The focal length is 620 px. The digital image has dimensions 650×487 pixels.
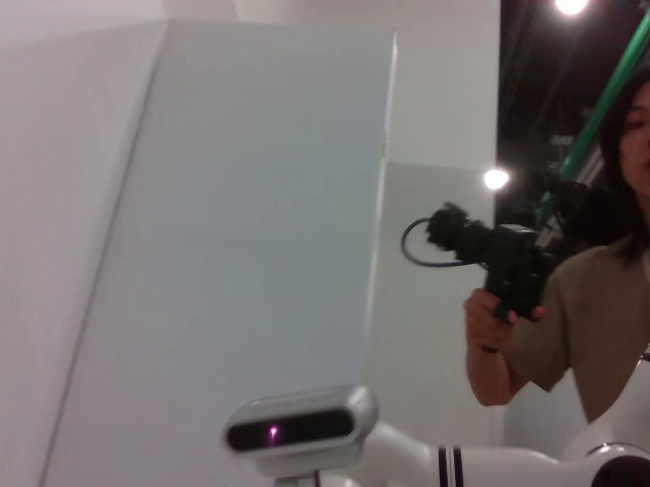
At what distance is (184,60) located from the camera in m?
1.03

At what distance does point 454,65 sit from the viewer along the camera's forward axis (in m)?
2.13

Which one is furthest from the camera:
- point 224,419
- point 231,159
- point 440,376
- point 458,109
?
point 458,109

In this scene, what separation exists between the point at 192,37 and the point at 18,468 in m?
0.71

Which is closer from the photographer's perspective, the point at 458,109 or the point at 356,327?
the point at 356,327

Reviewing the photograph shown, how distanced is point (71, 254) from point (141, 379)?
0.19 metres

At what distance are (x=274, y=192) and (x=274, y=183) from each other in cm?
1.5

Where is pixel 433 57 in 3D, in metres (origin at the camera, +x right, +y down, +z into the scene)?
(0.397, -0.655, 2.150)

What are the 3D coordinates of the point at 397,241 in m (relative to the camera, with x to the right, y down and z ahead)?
(0.241, -0.014, 1.879)

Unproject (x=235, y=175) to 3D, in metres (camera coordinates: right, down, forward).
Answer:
(-0.125, -0.108, 0.929)

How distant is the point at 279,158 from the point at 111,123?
249 mm

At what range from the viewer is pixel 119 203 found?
939mm

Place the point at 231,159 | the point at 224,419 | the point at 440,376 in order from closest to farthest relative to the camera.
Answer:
the point at 224,419 < the point at 231,159 < the point at 440,376

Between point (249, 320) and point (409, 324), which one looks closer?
point (249, 320)

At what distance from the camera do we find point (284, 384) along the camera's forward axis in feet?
2.60

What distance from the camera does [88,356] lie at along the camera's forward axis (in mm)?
848

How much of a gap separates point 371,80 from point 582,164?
3.33 m

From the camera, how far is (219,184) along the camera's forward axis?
3.039 ft

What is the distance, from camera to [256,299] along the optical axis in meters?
0.84

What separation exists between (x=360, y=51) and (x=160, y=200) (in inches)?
15.34

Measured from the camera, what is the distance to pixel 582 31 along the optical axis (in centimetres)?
349.6

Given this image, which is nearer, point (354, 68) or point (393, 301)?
point (354, 68)

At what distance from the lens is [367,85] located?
3.132ft
